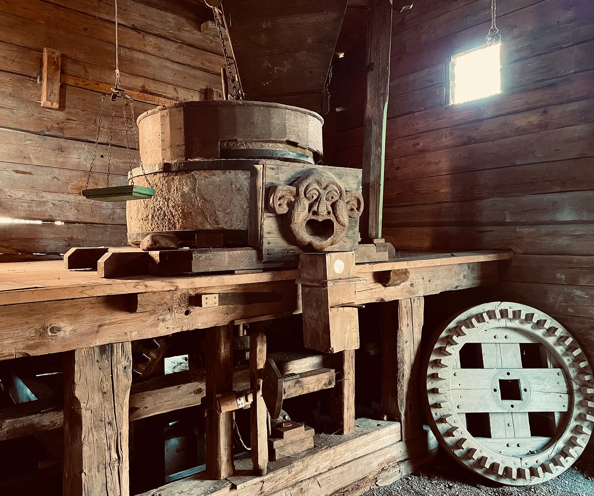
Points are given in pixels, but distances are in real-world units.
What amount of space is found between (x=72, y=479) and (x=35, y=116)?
2.97 meters

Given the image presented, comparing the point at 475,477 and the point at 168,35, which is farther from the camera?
the point at 168,35

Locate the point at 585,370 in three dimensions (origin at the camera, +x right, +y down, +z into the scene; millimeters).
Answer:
(2175, 925, 3262)

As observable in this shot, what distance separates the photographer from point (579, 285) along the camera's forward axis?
346 centimetres

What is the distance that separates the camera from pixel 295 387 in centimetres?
275

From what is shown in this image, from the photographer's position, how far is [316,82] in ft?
11.6

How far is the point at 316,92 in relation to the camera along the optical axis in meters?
3.60

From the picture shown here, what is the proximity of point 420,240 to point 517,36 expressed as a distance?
2.10m

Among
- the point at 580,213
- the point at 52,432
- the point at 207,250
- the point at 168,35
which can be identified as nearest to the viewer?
the point at 207,250

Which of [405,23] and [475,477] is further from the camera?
[405,23]

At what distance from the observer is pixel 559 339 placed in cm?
332

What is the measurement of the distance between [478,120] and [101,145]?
3572mm

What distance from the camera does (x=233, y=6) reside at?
3121mm

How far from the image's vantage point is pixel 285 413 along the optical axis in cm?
300

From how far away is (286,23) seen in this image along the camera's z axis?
127 inches

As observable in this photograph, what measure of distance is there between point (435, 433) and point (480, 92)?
3169 mm

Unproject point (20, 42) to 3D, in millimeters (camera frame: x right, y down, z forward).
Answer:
(-2256, -1674, 3523)

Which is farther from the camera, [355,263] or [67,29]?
[67,29]

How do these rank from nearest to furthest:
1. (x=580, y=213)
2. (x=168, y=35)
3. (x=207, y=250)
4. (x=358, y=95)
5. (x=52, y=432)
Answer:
(x=207, y=250)
(x=52, y=432)
(x=580, y=213)
(x=168, y=35)
(x=358, y=95)

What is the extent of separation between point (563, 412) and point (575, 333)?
0.65 metres

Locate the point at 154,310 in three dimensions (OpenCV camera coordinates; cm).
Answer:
(-66, 29, 201)

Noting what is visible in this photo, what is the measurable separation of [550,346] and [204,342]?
275 centimetres

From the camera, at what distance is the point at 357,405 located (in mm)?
4043
